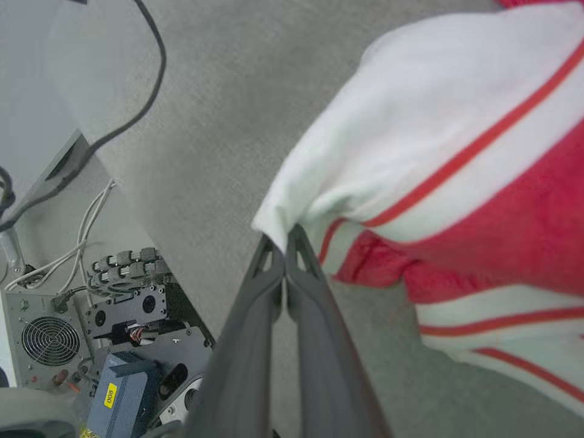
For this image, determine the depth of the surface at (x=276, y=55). 16.4 centimeters, roughly.
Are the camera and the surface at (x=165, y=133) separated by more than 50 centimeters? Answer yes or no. No
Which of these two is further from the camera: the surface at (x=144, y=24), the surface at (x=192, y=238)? The surface at (x=144, y=24).
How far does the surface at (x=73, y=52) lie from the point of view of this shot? Looks like 28.0 centimeters.
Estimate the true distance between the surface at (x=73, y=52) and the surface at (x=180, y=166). Estimated: 22.0 centimeters.
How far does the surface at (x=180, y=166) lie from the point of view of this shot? I'd say 18.9 centimeters.
